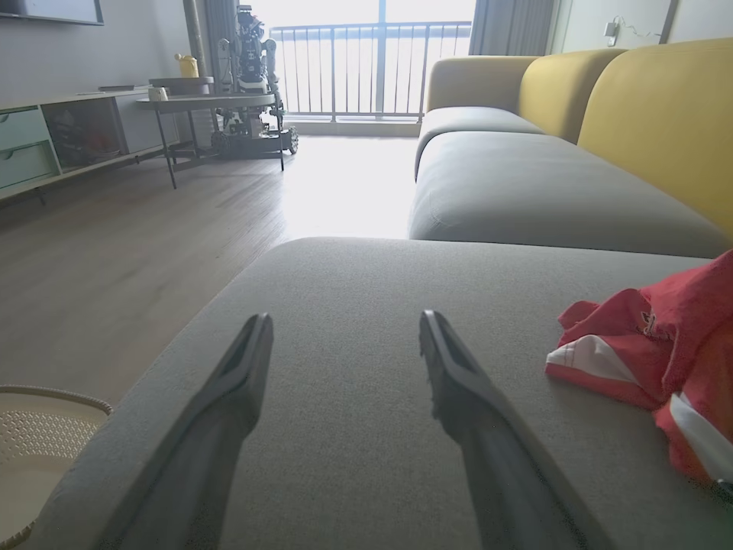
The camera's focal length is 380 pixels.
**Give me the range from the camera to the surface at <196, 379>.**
Close to 30.2 centimeters.

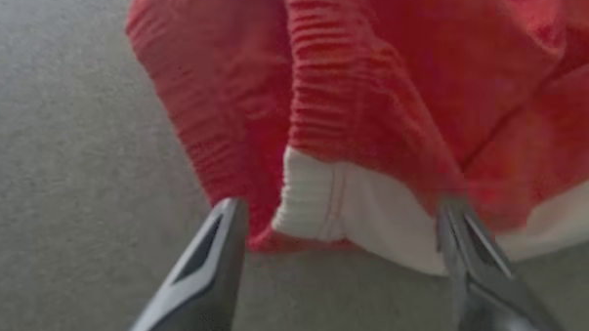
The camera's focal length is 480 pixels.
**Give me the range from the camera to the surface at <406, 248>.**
Close to 12.3 centimeters.

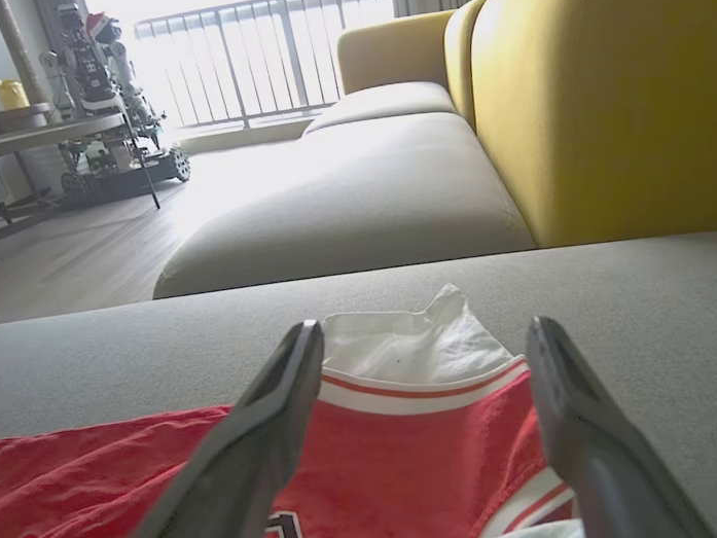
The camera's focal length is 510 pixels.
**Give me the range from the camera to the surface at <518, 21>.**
Close to 71.2 centimeters.

